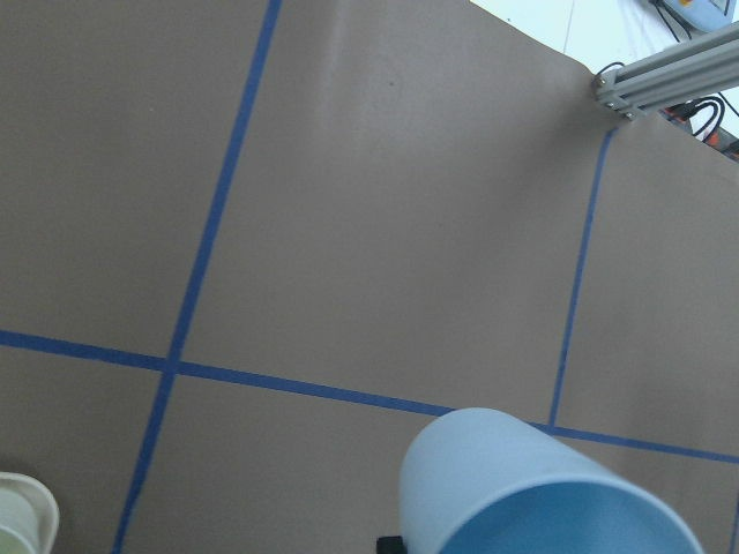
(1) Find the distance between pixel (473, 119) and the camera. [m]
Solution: 0.536 meters.
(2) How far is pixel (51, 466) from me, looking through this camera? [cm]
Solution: 37.3 centimeters.
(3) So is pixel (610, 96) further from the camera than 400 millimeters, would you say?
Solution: Yep.
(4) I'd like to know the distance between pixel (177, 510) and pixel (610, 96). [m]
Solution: 0.590 meters.
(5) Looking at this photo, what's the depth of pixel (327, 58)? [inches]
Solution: 18.1 inches.
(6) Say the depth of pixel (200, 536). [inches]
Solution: 16.6 inches.
